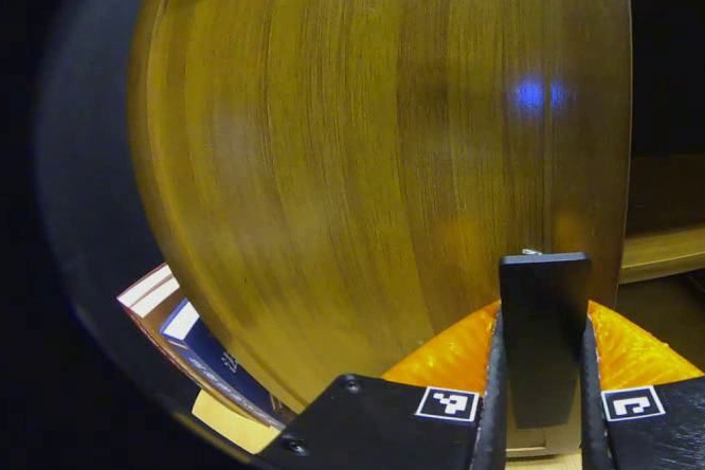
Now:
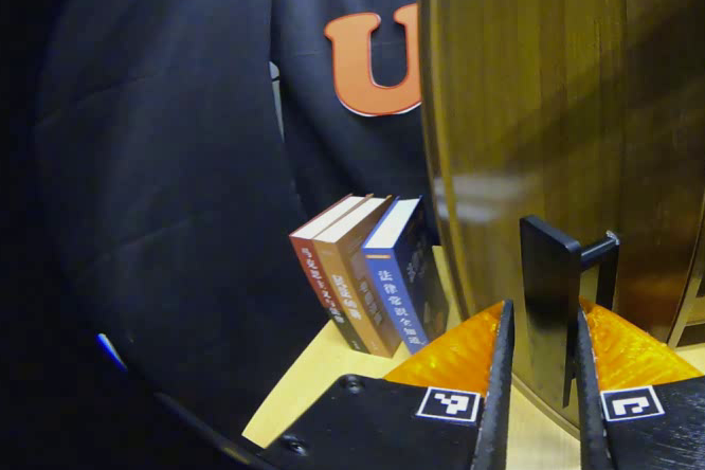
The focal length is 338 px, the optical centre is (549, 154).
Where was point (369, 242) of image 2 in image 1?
[167, 329]
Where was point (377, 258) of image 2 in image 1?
[179, 347]
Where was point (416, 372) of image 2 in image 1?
on the gripper
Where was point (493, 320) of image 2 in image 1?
on the gripper
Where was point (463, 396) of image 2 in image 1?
on the gripper
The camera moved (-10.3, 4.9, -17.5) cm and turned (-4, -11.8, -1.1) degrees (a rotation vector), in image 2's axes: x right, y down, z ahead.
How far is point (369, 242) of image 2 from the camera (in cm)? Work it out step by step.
In image 1: (167, 329)
Lens distortion: too large to triangulate
Depth by eye ≈ 34.9 cm
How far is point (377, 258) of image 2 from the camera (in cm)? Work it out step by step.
In image 1: (179, 347)
Lens distortion: too large to triangulate
Depth by eye ≈ 34.4 cm
